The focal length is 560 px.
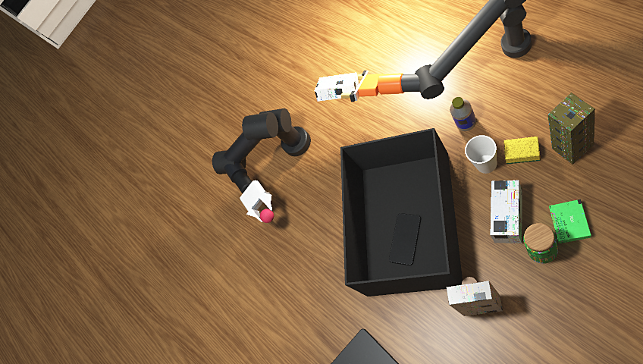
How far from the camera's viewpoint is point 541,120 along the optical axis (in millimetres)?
1506

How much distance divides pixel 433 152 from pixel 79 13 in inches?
71.19

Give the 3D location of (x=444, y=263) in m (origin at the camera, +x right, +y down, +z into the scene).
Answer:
(0.325, 0.215, 1.477)

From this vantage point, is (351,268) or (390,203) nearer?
(351,268)

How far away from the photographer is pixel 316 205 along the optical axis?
1699 millimetres

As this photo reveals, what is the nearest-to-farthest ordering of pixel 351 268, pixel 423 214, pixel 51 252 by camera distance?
pixel 351 268, pixel 423 214, pixel 51 252

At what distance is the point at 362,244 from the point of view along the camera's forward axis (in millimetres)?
1555

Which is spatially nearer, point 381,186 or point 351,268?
point 351,268

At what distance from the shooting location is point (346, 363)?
1481 millimetres

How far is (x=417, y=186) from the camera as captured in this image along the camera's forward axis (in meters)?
1.583

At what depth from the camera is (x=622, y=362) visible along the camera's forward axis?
1242mm

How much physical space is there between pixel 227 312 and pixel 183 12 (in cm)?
124.8

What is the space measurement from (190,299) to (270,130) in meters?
0.618

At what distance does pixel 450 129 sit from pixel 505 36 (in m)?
0.307

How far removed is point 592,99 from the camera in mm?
1471

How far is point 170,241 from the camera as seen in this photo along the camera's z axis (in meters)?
1.881

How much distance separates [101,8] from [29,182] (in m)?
0.829

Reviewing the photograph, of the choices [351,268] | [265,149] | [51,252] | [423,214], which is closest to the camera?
[351,268]

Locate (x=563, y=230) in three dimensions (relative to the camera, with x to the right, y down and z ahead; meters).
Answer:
(0.589, 0.118, 1.367)

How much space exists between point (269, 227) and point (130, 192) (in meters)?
0.616

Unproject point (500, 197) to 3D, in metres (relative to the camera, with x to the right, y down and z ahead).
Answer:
(0.446, 0.039, 1.399)

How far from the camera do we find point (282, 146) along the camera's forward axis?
5.852ft
